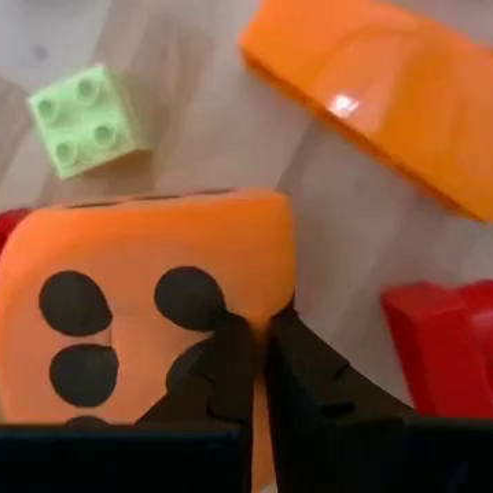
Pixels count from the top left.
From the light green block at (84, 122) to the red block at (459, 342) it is 14.2 cm.
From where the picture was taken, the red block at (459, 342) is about 13.7 cm away.
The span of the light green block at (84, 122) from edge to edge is 3.5 cm.
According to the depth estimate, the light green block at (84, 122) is 15.4 cm from the camera.
